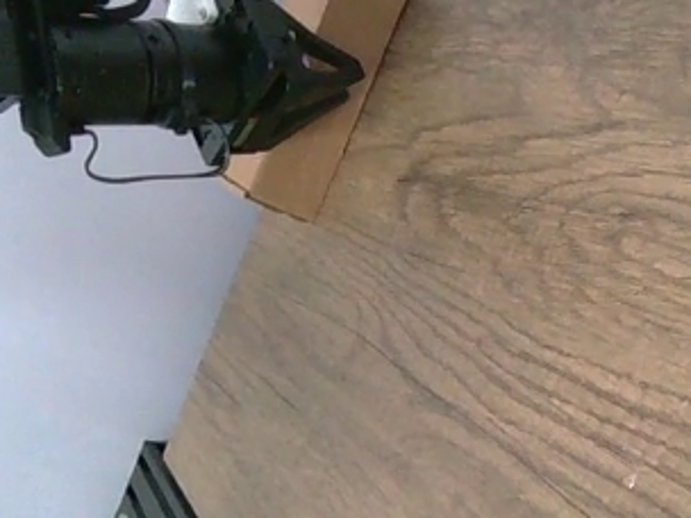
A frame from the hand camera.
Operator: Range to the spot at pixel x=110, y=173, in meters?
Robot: 0.771 m, roughly.
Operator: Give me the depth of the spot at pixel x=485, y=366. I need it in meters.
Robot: Its depth is about 0.429 m.
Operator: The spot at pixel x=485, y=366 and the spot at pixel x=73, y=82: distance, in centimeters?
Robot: It's about 25.6 cm.
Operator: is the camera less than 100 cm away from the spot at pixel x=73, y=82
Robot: yep
